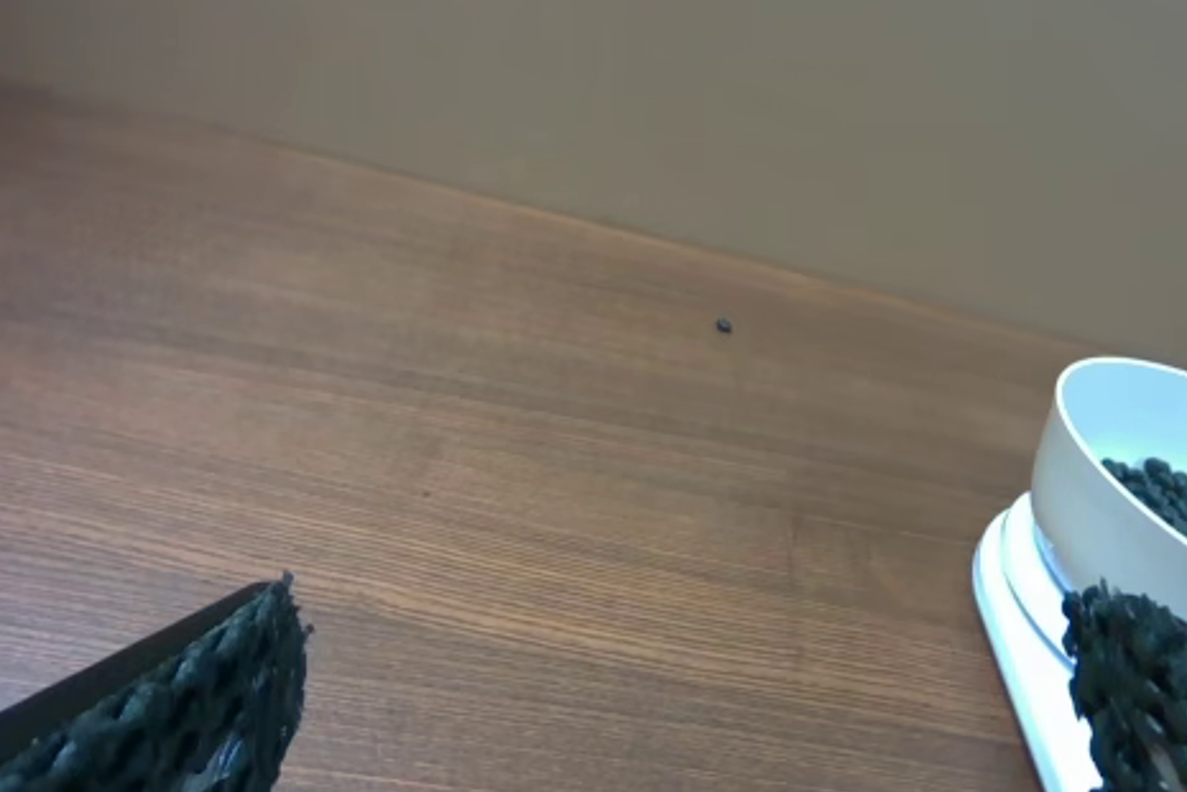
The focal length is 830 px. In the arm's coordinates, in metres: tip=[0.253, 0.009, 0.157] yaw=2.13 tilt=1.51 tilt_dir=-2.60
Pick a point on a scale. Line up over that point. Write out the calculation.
Scale: at (1019, 588)
Going straight down, the gripper lands: below the picture
Gap right in the picture ≈ 0.167 m
Gap up in the picture ≈ 0.175 m
Picture right, in the arm's axes = (cos(yaw), sin(yaw)) = (cos(2.13), sin(2.13)) = (-0.531, 0.848)
Picture up, in the arm's axes = (-sin(yaw), cos(yaw)) = (-0.848, -0.531)
Move = gap right * picture right + gap up * picture up = 0.167 * (-0.531, 0.848) + 0.175 * (-0.848, -0.531) = (-0.237, 0.049) m
Goal = tip + move = (0.253, 0.009) + (-0.237, 0.049) = (0.016, 0.058) m
Length of the move = sqrt((-0.237)^2 + 0.049^2) = 0.242 m
Already lined up (within 0.02 m)? 0.242 >= 0.02, so no
